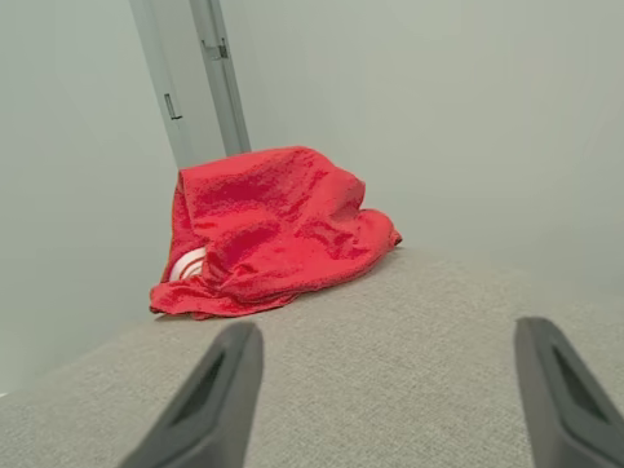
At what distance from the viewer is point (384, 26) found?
0.879m

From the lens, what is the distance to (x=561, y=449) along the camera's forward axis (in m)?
0.080

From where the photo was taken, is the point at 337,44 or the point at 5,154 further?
the point at 337,44

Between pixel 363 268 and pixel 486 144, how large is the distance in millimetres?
387

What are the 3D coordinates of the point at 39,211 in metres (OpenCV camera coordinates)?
(-0.343, -0.027, 0.840)

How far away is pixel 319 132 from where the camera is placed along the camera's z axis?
106.2 cm

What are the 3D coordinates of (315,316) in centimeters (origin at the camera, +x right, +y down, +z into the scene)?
(0.3, 5.8, 44.5)

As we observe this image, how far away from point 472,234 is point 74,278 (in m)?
0.545

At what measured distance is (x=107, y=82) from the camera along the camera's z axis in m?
0.866

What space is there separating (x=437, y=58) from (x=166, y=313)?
0.507 meters

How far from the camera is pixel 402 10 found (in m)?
0.845

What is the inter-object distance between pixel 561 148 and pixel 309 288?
0.406 m

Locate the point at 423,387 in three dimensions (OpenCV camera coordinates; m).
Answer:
(0.060, 0.083, 0.338)

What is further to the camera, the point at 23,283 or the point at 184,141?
the point at 184,141

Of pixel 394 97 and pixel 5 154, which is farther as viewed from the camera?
pixel 394 97

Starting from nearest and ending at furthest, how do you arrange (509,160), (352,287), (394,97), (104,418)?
(104,418) < (352,287) < (509,160) < (394,97)

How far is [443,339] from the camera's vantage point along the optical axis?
383 mm

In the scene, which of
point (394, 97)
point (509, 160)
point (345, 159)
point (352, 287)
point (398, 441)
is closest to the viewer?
point (398, 441)

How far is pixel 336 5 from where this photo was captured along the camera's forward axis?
36.91 inches

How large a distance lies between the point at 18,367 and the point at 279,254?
1.741 feet

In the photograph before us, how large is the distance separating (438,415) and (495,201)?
0.558m

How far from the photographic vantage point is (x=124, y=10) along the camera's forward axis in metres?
0.862

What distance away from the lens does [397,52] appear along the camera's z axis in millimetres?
875
